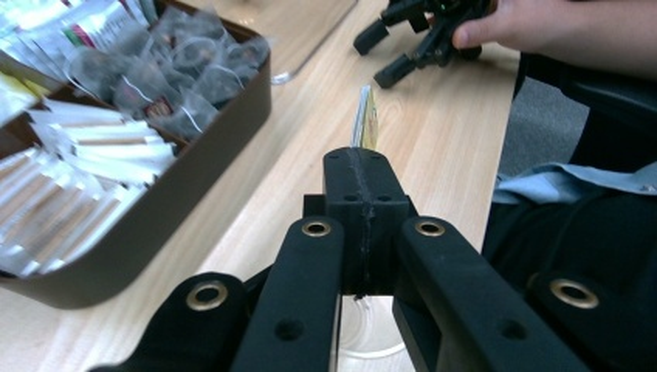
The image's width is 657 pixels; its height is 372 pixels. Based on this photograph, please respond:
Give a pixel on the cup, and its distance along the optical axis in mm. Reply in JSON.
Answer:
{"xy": [364, 332], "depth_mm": 231}

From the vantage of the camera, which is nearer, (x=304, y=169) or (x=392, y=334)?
(x=392, y=334)

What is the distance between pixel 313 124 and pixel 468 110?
17.3cm

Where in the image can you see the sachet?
[366,120]

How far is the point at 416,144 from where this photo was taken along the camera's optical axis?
332 millimetres

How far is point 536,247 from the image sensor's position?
1.029ft

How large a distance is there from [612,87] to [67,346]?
20.83 inches

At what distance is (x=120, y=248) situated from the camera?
20.2cm

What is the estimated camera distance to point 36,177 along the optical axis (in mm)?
211

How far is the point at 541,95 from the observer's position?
138.3cm

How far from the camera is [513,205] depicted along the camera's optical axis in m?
0.36

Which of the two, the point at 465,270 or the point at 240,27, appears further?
the point at 240,27

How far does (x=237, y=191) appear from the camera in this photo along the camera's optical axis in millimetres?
281

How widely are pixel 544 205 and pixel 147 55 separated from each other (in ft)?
1.34

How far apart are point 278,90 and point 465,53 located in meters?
0.23

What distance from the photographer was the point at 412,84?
0.38 meters

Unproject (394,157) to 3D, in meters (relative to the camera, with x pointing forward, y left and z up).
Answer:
(0.320, -0.062, 0.028)

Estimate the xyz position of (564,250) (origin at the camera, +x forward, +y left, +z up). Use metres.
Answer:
(0.295, -0.209, -0.057)

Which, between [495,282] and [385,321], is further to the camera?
[385,321]
